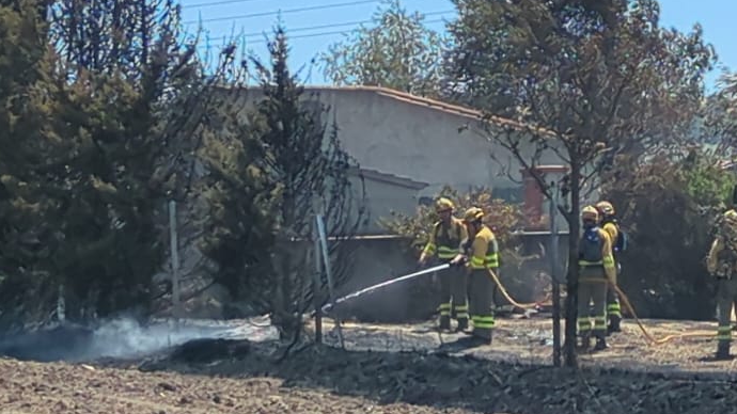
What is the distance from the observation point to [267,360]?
20.8 meters

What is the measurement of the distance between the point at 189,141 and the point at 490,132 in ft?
29.2

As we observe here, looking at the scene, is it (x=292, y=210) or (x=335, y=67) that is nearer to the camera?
(x=292, y=210)

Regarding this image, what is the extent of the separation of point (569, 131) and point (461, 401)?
274cm

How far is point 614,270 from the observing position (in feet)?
70.9

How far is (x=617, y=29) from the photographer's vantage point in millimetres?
17236

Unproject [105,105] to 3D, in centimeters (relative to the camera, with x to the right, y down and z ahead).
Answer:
(-357, -139, 2482)

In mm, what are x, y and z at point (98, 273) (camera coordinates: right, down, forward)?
(-3644, 902, 24779)

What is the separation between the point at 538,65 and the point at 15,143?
9998mm

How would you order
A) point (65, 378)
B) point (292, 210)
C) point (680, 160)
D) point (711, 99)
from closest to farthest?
point (65, 378), point (292, 210), point (680, 160), point (711, 99)

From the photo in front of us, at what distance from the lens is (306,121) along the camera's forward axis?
2349 cm

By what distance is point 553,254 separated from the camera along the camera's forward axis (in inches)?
727

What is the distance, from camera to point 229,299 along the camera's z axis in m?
24.3

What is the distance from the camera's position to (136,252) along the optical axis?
24622mm

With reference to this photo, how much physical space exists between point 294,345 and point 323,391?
315cm

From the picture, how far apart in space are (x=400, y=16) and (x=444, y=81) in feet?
35.2

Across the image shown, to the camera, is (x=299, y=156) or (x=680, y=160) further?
(x=680, y=160)

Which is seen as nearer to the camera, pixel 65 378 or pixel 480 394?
pixel 480 394

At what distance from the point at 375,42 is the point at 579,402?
179ft

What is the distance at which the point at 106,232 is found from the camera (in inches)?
972

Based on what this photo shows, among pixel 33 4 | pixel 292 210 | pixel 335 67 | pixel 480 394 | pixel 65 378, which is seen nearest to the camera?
pixel 480 394

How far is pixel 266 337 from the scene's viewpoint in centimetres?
2270

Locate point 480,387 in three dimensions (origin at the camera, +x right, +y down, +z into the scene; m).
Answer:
(1.06, 1.72, 17.11)
